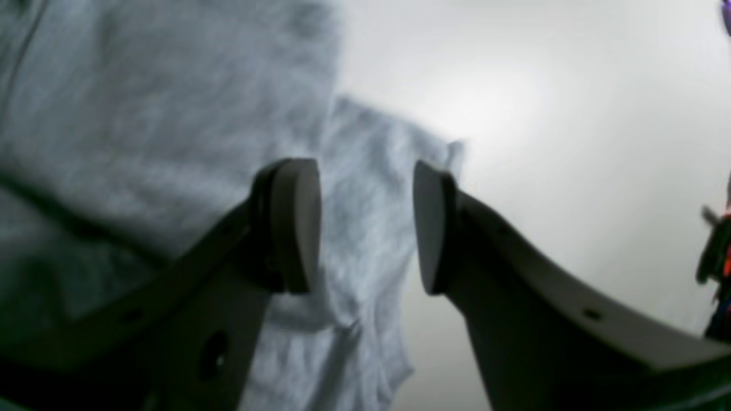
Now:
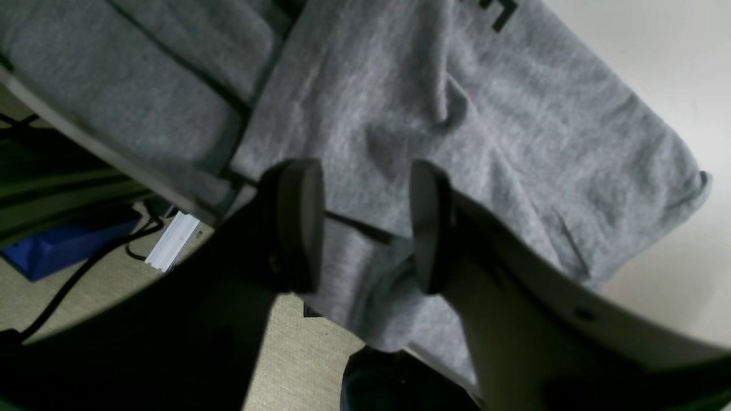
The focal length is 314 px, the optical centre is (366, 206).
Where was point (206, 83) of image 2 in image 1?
out of view
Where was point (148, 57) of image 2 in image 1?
out of view
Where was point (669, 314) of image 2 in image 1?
hidden
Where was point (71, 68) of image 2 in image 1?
out of view
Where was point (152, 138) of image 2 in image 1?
out of view
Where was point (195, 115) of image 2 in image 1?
out of view
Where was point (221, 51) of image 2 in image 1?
out of view
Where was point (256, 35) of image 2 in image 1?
out of view
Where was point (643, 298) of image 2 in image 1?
hidden
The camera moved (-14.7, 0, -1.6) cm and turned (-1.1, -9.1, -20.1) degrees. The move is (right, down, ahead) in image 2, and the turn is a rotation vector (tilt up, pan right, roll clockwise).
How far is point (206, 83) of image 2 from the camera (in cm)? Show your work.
Same point in image 1: out of view, so can't triangulate
Depth by eye ≈ 17.4 cm
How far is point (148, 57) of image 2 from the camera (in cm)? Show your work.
Same point in image 1: out of view, so can't triangulate
Depth by eye ≈ 16.7 cm
